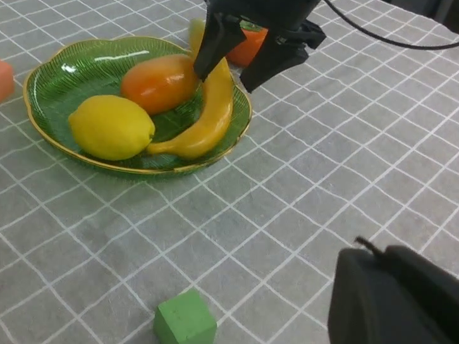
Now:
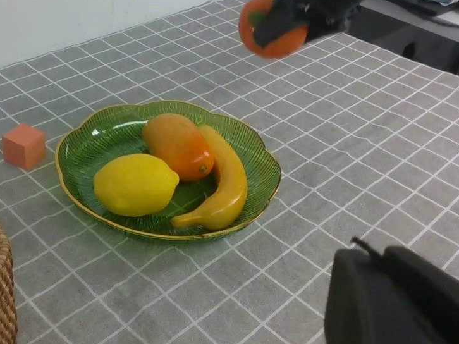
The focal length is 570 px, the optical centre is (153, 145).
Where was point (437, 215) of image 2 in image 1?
[403, 154]
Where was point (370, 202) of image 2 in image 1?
[338, 141]
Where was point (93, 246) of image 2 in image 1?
[62, 180]
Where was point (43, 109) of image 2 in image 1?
[12, 42]
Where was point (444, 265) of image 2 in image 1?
[408, 202]
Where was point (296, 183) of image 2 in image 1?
[267, 121]
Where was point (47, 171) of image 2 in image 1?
[15, 105]
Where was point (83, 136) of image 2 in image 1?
[53, 71]
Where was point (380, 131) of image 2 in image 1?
[352, 72]
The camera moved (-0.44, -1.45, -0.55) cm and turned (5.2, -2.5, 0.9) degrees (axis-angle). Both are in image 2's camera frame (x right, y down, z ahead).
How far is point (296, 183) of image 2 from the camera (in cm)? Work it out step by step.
In image 1: (267, 121)
Lens distortion: small
With the camera's turn undone = (267, 121) rotated by (-5.2, 2.5, -0.9) degrees = (293, 171)
Parallax in y = 171 - 183 = -12 px
Pixels from centre = 171 - 145 = 26 px
Depth = (focal length · move down - pixels from centre · move ahead) / parallax = (570 · (-1.45) - 26 · (-0.55)) / (-12) = (-826.5 - (-14.3)) / (-12) = -812.2 / (-12) = 67.7 cm
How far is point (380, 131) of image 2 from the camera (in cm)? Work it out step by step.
In image 1: (352, 72)
Lens distortion: small
With the camera's turn undone = (352, 72) rotated by (-5.2, 2.5, -0.9) degrees = (378, 120)
Parallax in y = 120 - 131 = -11 px
Pixels from centre = 120 - 145 = -25 px
Depth = (focal length · move down - pixels from centre · move ahead) / parallax = (570 · (-1.45) - (-25) · (-0.55)) / (-11) = (-826.5 - 13.75) / (-11) = -840.25 / (-11) = 76.4 cm
